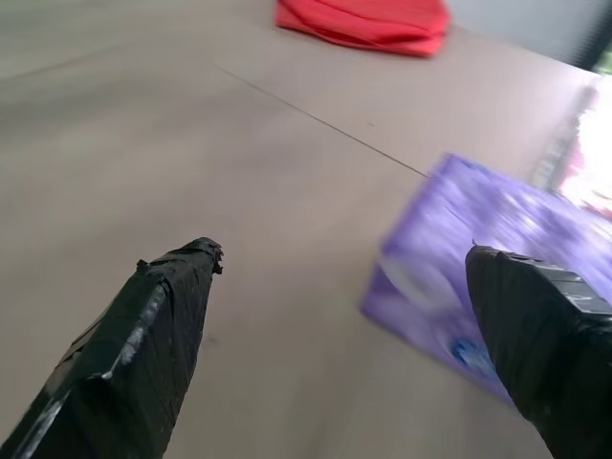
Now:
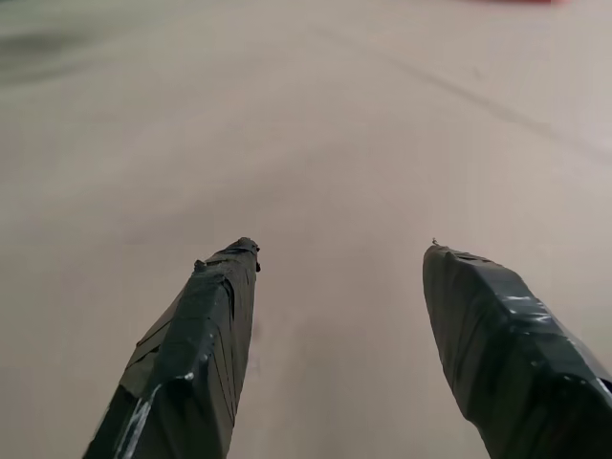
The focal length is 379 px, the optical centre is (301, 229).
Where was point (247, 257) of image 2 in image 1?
on the gripper
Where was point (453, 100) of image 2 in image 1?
[338, 132]
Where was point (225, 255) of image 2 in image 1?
on the gripper
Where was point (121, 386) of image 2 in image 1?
on the gripper
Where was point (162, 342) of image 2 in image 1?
on the gripper
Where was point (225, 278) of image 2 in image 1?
on the gripper
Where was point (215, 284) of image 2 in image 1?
on the gripper
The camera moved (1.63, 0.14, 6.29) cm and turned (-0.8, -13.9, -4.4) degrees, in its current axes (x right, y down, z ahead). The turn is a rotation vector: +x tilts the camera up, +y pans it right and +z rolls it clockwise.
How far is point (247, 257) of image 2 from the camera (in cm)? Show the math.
Same point in image 1: it moves with the camera, so can't triangulate
Depth ≈ 9.0 cm
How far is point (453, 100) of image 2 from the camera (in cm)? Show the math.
Same point in image 1: (338, 132)
Lens distortion: small
Corrected for the turn = (338, 132) rotated by (0.8, 13.9, 4.4) degrees = (444, 127)
Shift in y = 127 - 100 = 27 px
Pixels from centre = 127 - 229 = -102 px
Depth = (focal length · move down - pixels from centre · move ahead) / shift = (379 · 0.14 - (-102) · 6.29) / 27 = (53.06 - (-641.58)) / 27 = 694.64 / 27 = 25.7 cm
